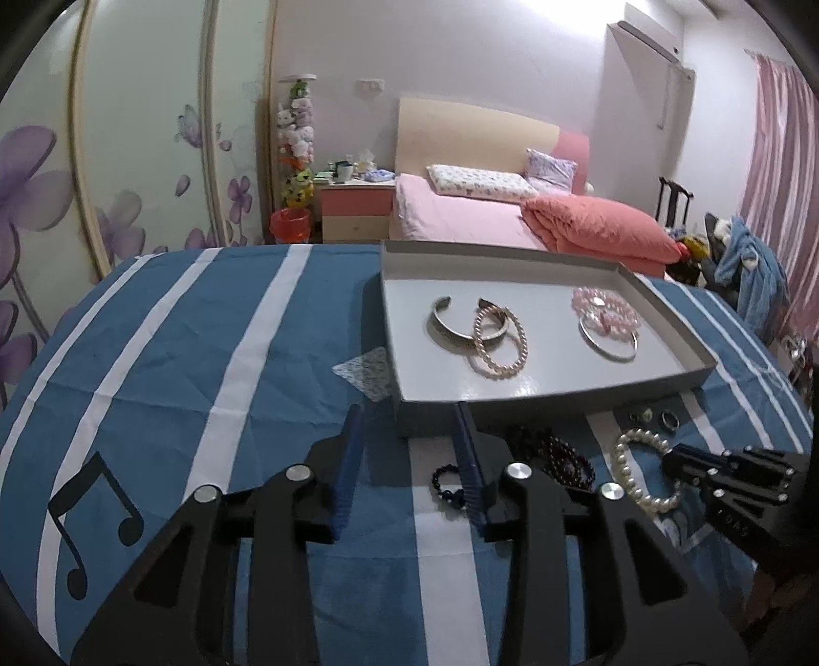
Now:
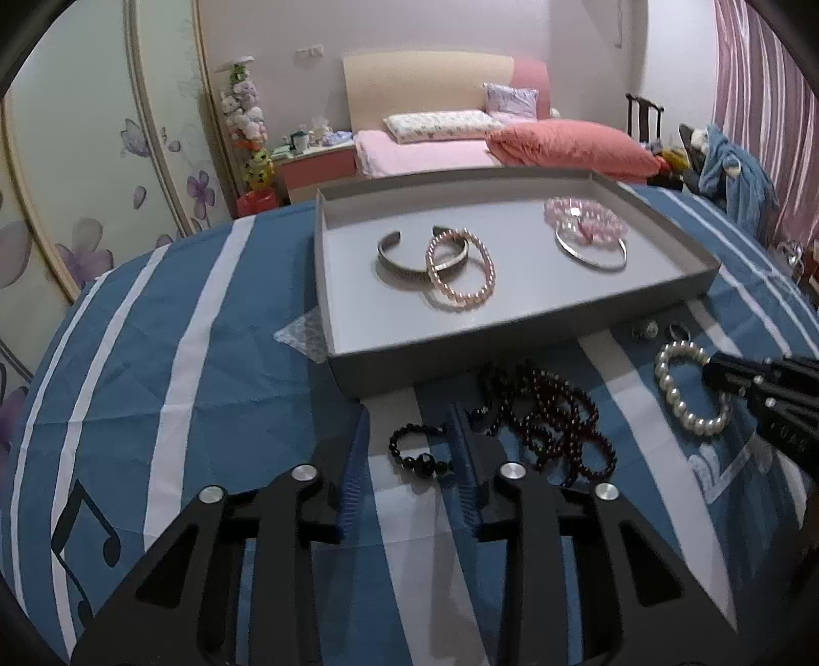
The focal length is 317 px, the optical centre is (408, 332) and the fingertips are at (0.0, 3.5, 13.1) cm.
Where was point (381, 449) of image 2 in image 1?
[423, 481]
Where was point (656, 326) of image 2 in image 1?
[651, 412]
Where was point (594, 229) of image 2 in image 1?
[613, 321]
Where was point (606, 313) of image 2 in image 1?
[612, 397]
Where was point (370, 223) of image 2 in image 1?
[424, 281]
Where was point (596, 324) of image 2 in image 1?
[602, 405]
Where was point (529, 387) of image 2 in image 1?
[545, 449]
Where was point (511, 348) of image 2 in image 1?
[534, 416]
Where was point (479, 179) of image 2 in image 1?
[520, 259]
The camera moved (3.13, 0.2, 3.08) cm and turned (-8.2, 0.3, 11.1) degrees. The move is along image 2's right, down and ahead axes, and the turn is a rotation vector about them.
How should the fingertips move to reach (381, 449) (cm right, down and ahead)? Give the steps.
In image 1: (423, 481)
Lens distortion: too large to triangulate
Depth ≈ 12.8 cm
Right of the camera ≈ -1.1 cm
Down from the camera ≈ 5.0 cm
From the fingertips = (right, down, depth) - fingertips = (-1.1, 5.0, 12.8) - (0.0, 3.5, 13.1) = (-1.1, 1.5, -0.3) cm
Between the fingers? maybe
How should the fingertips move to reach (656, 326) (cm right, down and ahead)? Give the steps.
In image 1: (651, 412)
Lens distortion: too large to triangulate
Depth ≈ 15.2 cm
Right of the camera ≈ 15.5 cm
Down from the camera ≈ -0.4 cm
From the fingertips = (right, down, depth) - fingertips = (15.5, -0.4, 15.2) - (0.0, 3.5, 13.1) = (15.5, -3.9, 2.1) cm
Between the fingers? no
